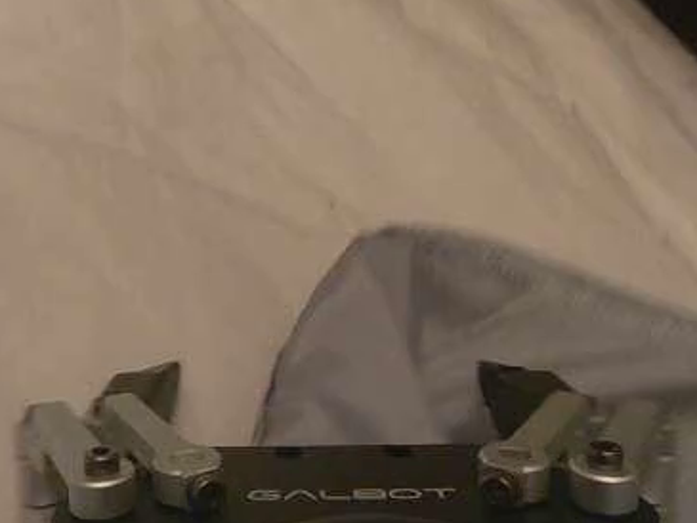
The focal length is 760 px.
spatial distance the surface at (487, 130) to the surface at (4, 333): 46.6cm
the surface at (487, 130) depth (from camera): 60.2cm
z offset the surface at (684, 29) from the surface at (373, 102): 144.7cm
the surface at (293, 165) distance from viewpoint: 38.6cm
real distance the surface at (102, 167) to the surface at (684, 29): 200.6cm
